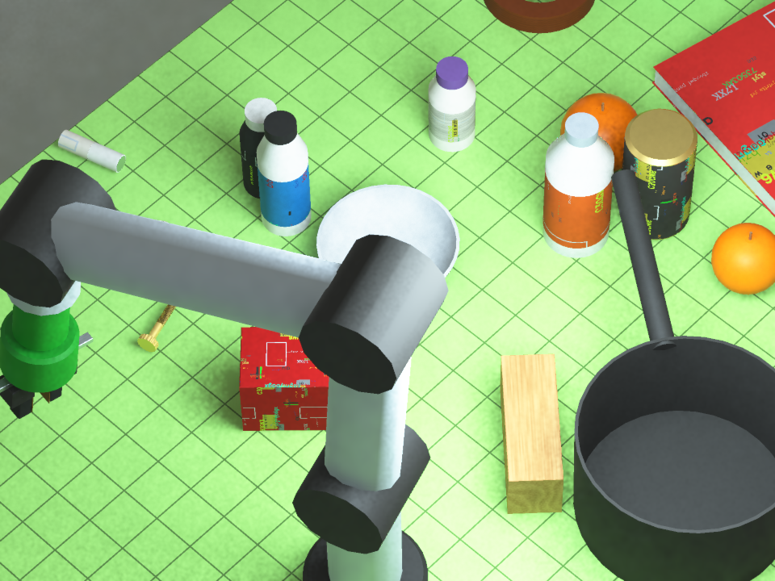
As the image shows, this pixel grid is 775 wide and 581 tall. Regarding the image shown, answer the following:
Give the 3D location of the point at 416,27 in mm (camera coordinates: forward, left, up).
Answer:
(3206, -29, 258)

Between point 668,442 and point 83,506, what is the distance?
0.523 meters

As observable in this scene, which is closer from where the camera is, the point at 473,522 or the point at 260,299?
the point at 260,299

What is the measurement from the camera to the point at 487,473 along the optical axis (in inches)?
114.62

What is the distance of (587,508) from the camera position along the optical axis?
9.243ft

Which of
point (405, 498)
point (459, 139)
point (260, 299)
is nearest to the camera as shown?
point (260, 299)

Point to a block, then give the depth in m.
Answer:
(531,434), 2.868 m

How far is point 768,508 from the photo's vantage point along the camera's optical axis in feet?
9.030

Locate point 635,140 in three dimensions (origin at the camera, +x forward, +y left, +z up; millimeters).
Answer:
(2969, -225, 137)

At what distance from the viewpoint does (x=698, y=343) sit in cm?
285.6

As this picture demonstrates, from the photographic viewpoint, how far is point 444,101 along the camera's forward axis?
3.060 metres

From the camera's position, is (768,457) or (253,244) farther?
(768,457)

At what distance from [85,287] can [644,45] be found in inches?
23.66

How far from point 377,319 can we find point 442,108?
663mm

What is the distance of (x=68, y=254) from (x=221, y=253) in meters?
0.150

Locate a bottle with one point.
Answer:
(283, 176)

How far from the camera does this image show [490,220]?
307.1cm

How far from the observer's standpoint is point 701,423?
2.934 m

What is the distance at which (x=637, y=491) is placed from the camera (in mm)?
2894
